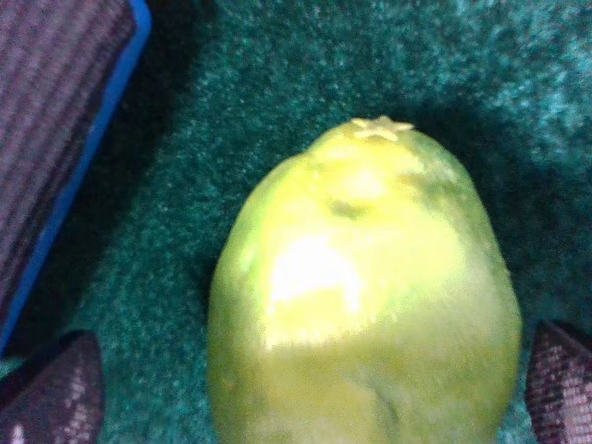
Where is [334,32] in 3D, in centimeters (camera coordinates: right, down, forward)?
(0.9, -4.3, 12.6)

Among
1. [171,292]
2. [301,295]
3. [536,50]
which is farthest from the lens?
[171,292]

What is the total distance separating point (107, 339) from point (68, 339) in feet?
0.137

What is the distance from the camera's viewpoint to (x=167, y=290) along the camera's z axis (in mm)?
150

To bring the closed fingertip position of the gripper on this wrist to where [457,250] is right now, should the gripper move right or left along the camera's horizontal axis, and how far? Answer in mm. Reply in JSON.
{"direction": "right", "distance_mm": 24}

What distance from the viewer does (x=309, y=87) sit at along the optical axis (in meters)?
0.130

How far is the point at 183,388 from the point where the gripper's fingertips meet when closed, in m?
0.058

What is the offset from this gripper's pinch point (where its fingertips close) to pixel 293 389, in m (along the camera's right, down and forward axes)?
(-0.005, -0.003, -0.024)

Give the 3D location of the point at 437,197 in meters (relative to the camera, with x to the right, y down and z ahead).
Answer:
(0.026, -0.005, 0.101)

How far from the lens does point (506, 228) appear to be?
0.142 metres

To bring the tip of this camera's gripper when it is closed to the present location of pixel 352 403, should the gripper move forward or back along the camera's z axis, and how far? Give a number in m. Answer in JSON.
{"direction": "back", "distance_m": 0.026}

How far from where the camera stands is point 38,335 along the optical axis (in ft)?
0.509

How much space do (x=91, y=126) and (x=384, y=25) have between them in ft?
0.220

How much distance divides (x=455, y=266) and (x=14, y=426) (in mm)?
81

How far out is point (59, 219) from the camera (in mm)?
130

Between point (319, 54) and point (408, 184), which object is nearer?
point (408, 184)

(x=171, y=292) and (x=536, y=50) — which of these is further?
(x=171, y=292)

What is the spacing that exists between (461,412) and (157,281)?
8.5 cm

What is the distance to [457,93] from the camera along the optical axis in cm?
13.0

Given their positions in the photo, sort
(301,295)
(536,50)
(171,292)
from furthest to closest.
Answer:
(171,292) → (536,50) → (301,295)

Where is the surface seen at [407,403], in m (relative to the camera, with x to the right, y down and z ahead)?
(0.019, 0.030, 0.095)

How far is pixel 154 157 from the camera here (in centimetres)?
13.7

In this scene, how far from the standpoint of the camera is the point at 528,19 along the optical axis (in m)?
0.125

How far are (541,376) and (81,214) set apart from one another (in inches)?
4.52

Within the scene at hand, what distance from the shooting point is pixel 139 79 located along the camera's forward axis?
0.130 m

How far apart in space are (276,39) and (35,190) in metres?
0.061

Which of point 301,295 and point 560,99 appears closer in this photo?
point 301,295
